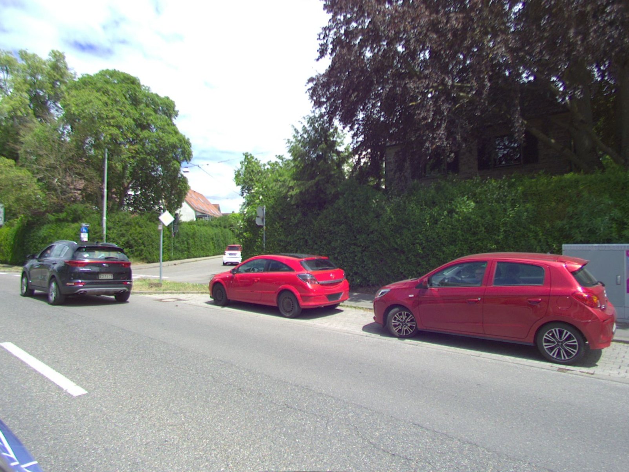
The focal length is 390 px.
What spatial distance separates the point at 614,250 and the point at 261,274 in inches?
294

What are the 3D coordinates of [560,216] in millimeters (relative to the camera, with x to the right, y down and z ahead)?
(5731, -435, 9236)

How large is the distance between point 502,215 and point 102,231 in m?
27.3

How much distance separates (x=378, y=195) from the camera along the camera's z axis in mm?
12896

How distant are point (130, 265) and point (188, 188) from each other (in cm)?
2912

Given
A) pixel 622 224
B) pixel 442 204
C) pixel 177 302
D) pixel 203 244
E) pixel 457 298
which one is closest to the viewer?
pixel 457 298

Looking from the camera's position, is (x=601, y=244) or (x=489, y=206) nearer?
(x=601, y=244)

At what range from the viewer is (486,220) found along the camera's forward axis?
33.8ft

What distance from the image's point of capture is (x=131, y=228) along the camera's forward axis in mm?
30399

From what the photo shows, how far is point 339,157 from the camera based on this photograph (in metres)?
14.2

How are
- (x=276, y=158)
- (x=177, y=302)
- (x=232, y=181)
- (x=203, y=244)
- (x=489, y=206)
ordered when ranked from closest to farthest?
(x=489, y=206)
(x=177, y=302)
(x=232, y=181)
(x=276, y=158)
(x=203, y=244)

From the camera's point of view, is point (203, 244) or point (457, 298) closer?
point (457, 298)

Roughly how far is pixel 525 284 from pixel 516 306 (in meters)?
0.99

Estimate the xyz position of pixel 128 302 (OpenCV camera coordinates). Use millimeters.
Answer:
(-4913, 1702, 10286)

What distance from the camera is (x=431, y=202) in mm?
11611

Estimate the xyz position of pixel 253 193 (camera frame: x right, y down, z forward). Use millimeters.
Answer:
(-2648, -1774, 16887)

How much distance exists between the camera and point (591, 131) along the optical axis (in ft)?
44.0

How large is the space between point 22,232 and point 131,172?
410 inches

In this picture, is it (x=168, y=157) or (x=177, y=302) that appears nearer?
(x=177, y=302)

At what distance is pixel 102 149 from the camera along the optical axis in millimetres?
30632

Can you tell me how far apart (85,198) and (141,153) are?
981 cm

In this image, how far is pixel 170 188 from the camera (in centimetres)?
3528

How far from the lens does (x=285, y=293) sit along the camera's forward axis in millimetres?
8882
